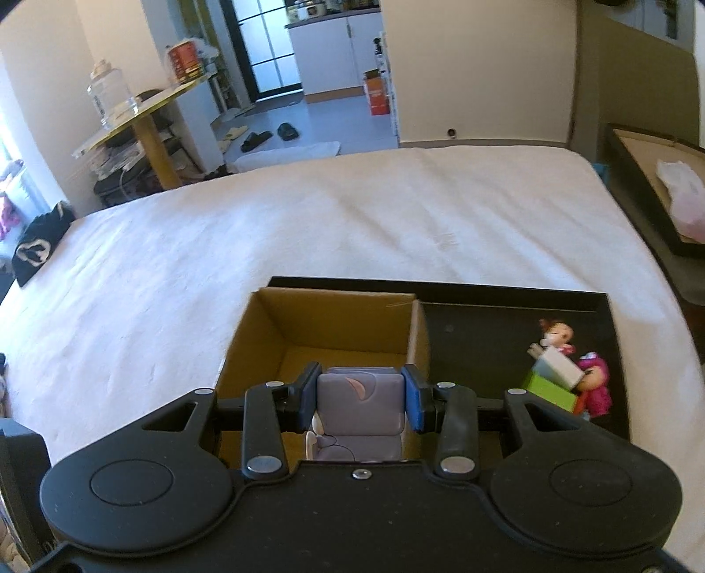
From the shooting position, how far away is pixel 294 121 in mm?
2047

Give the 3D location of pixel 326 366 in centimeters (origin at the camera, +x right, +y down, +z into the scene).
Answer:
(-3.3, 7.1, 31.1)

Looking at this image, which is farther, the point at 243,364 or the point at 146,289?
the point at 146,289

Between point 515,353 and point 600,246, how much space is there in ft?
0.74

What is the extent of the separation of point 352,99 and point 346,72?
23.0 cm

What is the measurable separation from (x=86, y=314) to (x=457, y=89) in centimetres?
149.8

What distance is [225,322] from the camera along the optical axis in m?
0.38

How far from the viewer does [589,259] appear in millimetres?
351

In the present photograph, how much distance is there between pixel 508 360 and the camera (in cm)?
28.8

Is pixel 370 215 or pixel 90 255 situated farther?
pixel 90 255

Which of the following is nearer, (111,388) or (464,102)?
(111,388)

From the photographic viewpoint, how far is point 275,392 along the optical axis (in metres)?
0.09

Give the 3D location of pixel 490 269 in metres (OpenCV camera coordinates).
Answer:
(0.156, -0.028, 0.375)

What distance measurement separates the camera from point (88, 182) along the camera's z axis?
110.5 cm

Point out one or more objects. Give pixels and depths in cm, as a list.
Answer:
- small doll (556, 334): 26.8 cm
- green box (551, 390): 22.3 cm
- side table (146, 106): 65.9 cm
- white block (556, 367): 24.3 cm
- black tray (485, 293): 32.0 cm
- pale bedspread (353, 221): 47.5 cm

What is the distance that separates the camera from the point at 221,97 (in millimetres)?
2378

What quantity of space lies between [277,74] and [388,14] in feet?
6.35

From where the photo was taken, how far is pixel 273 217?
20.46 inches
